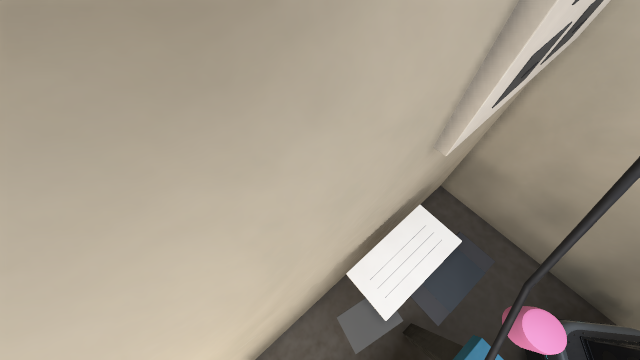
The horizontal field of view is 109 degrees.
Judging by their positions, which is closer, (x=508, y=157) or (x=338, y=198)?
(x=338, y=198)

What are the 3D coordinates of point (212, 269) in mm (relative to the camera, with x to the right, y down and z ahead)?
(-87, 73, 188)

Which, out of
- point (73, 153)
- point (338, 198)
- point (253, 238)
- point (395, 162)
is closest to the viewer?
point (73, 153)

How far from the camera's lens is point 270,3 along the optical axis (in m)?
0.080

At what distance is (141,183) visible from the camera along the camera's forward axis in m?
0.094

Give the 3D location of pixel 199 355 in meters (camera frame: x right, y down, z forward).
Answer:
(-0.187, 0.272, 0.358)

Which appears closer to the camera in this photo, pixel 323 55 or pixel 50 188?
pixel 50 188

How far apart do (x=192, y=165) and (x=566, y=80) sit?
108.3cm

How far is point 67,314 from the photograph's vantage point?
0.116 metres

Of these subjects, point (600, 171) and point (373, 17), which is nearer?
point (373, 17)

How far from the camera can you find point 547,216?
3.541 feet

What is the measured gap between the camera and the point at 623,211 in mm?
827

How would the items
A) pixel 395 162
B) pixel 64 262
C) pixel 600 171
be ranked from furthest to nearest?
pixel 600 171 > pixel 395 162 > pixel 64 262

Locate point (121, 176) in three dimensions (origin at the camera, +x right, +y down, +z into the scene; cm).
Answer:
(-7.4, -0.1, 8.7)

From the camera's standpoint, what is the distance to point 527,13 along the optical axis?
9.04 inches

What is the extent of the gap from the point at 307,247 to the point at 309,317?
3.870ft

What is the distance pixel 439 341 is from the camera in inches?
32.55

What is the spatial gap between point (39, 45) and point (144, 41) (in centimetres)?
2.1

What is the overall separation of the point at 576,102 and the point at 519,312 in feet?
2.239

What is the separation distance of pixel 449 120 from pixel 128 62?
1.388 ft

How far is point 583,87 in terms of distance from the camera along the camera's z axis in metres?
0.706

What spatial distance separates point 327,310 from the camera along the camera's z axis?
1.314 m

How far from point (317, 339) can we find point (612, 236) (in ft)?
4.513
